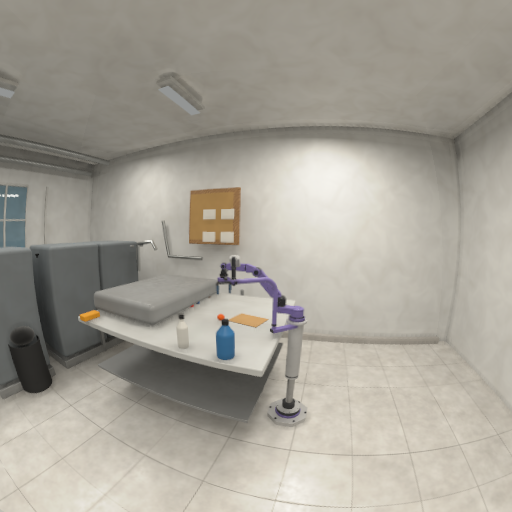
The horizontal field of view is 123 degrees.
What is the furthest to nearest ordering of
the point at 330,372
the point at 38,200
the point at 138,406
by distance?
the point at 38,200, the point at 330,372, the point at 138,406

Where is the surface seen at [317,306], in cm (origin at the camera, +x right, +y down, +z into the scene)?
(95.4, 78.4, 354.8)

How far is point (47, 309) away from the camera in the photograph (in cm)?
207.9

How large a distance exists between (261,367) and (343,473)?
110.8 cm

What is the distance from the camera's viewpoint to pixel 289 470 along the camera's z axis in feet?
3.920

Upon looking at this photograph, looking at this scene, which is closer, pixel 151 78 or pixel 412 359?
pixel 151 78

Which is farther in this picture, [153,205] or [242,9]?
[153,205]

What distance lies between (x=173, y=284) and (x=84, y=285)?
4.238 ft

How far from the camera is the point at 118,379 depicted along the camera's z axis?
2.128 m

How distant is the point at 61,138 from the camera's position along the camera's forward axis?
9.552 ft

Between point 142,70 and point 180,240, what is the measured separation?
2905 mm

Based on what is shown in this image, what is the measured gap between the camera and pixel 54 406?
1373mm

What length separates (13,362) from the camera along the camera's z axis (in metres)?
1.343

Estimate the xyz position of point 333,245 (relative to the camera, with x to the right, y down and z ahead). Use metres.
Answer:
(1.154, -0.156, 3.409)

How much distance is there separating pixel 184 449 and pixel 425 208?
13.668 ft

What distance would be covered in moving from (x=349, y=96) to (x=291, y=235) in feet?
7.120

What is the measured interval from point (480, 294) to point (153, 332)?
12.567ft

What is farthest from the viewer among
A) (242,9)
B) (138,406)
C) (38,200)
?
(38,200)

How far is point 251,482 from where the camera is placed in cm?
108.9

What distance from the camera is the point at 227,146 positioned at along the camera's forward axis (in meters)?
3.742

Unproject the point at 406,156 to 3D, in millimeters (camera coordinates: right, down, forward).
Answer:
(2333, -1543, 2946)

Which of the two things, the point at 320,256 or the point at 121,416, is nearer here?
the point at 121,416

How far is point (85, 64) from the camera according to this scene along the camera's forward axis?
1398mm
